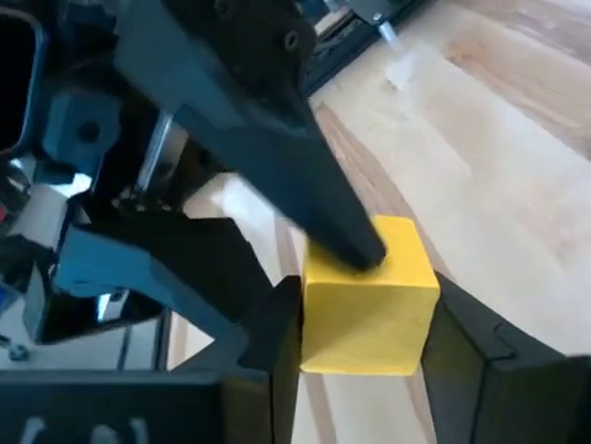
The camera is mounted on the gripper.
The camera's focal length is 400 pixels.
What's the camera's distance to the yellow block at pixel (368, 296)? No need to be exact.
8 centimeters.

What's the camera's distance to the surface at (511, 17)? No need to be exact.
28 centimeters.

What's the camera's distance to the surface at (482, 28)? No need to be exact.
30 centimeters.

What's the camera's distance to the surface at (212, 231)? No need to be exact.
13 centimeters.

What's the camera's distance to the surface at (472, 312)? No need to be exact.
8 centimeters.

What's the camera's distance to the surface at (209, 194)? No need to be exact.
46 centimeters.

